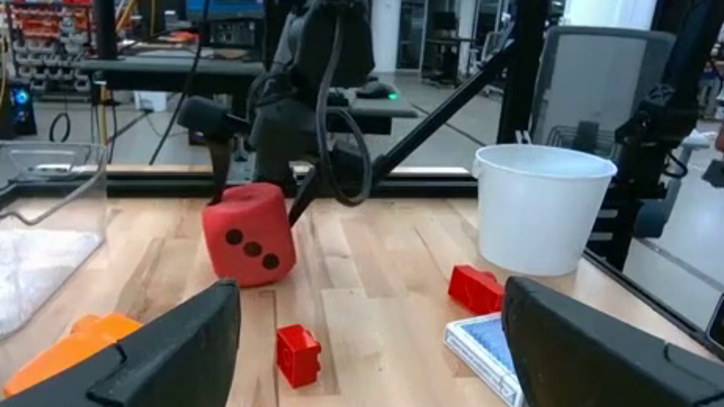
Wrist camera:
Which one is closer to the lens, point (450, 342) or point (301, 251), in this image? point (450, 342)
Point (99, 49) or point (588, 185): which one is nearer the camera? point (588, 185)
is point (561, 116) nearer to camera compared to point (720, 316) Nope.
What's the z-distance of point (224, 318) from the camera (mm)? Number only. 91
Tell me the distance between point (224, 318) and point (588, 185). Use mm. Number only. 511
